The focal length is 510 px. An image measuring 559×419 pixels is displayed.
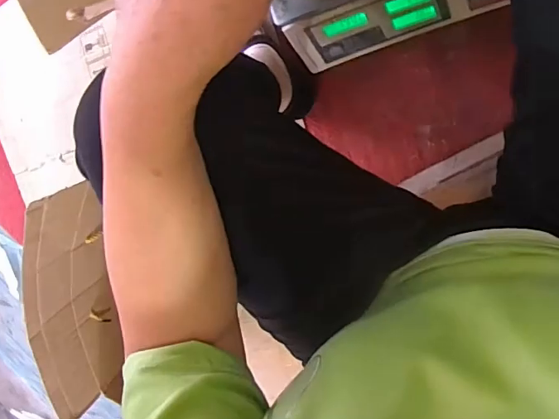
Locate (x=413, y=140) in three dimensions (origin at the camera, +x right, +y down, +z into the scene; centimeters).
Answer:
(18.9, -9.8, 69.6)

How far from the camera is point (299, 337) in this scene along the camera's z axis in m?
0.430

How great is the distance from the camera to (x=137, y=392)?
0.952 ft

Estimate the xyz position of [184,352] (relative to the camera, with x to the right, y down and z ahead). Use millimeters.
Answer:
(-63, 88, 305)

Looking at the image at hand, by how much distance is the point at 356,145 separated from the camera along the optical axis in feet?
2.345

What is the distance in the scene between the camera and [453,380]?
0.233 m

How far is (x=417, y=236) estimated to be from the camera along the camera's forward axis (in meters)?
0.451

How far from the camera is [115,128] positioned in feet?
0.753

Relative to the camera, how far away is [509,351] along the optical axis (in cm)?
23.0

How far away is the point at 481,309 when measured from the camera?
26.7 cm

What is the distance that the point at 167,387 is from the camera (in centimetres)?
28.4
